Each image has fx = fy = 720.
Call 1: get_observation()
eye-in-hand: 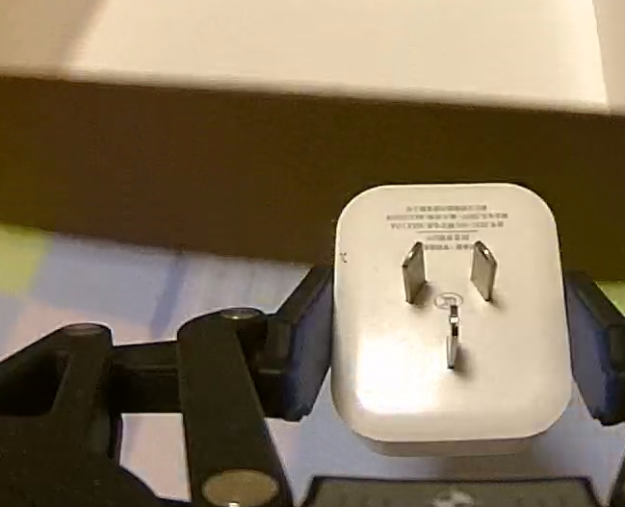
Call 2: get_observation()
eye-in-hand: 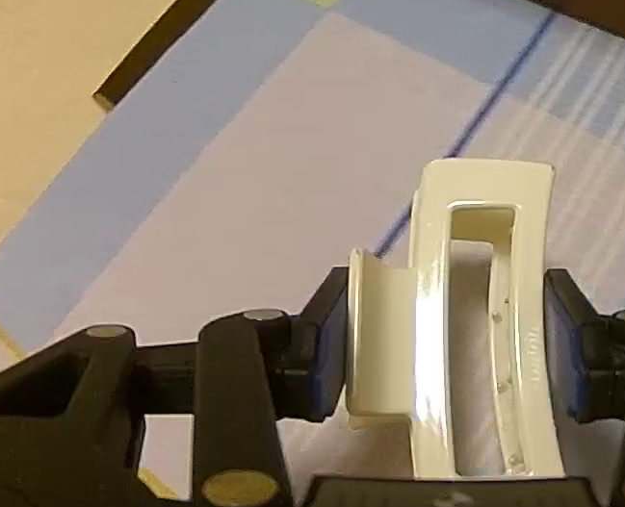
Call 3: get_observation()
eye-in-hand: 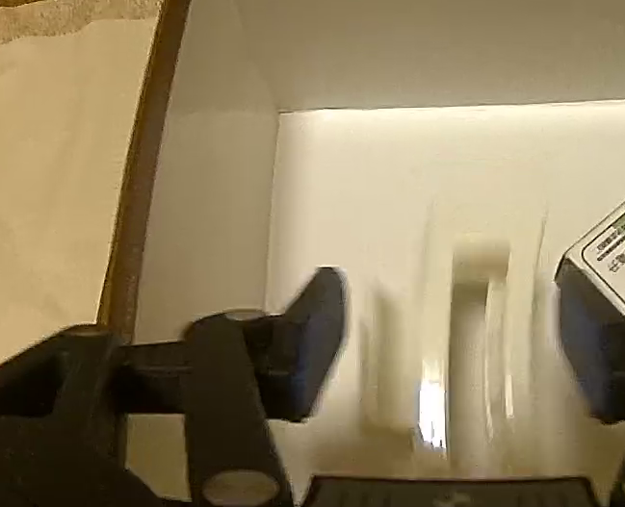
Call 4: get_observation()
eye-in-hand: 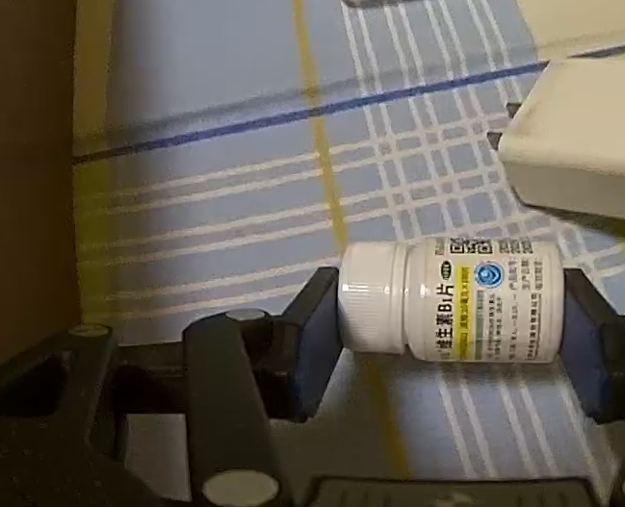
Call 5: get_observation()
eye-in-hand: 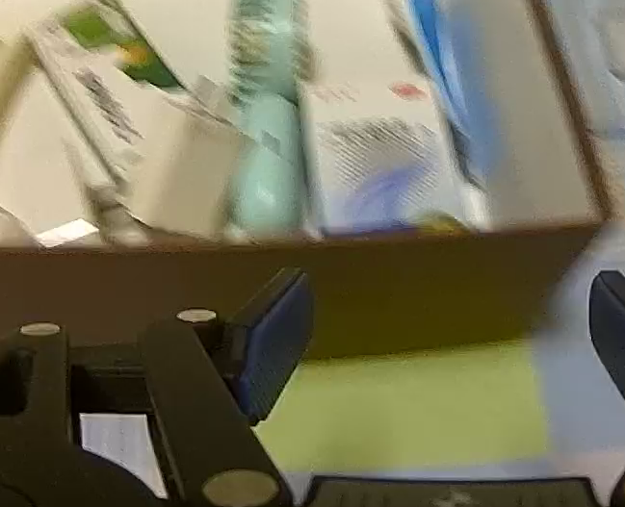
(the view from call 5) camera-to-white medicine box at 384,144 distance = 0.316 metres
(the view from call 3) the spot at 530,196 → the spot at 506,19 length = 0.067 metres
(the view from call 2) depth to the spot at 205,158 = 0.263 metres
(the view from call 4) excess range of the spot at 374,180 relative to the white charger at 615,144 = 0.046 metres
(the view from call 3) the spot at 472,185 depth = 0.254 metres
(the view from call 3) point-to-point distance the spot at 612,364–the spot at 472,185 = 0.164 metres
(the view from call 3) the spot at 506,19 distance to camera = 0.215 metres
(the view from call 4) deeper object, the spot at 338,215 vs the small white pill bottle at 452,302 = The spot at 338,215
